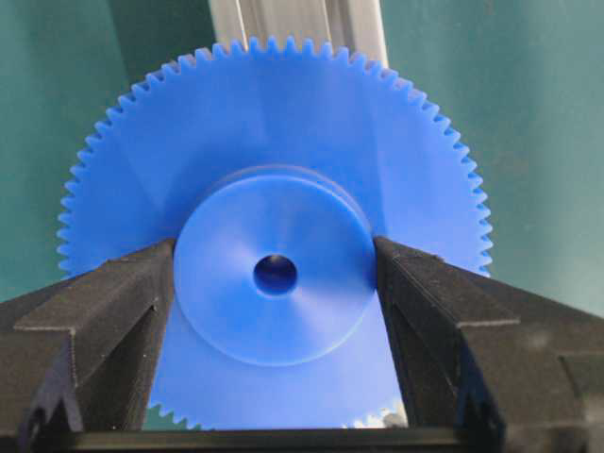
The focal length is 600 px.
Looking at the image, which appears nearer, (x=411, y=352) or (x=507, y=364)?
(x=507, y=364)

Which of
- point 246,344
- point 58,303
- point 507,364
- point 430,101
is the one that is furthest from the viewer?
point 430,101

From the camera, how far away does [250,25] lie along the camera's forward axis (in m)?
0.21

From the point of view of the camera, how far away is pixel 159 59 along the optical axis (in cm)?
25.0

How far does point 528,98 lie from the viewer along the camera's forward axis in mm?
243

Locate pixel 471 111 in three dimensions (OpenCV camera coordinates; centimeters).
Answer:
(7.4, -4.5, 24.6)

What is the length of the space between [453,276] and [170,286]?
74 mm

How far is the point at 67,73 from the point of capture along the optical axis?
255 mm

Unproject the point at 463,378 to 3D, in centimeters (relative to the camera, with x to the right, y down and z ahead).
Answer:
(2.5, 2.3, 8.8)

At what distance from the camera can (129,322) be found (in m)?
0.12

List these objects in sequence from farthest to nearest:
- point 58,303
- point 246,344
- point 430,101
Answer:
1. point 430,101
2. point 246,344
3. point 58,303

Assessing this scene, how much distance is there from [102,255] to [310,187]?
58 millimetres

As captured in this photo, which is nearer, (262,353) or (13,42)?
(262,353)

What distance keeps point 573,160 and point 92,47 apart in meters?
0.20

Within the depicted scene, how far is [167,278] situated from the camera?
0.15 meters

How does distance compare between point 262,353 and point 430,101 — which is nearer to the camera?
point 262,353

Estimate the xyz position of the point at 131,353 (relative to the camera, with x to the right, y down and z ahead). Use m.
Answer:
(-0.036, 0.029, 0.134)

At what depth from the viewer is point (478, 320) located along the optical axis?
0.10 metres

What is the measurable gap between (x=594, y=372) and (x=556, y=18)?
0.623 feet

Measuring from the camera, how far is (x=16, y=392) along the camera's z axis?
0.254 feet

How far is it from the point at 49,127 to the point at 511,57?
0.644 ft

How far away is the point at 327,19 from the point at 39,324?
0.15 meters

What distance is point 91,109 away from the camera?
0.848 feet
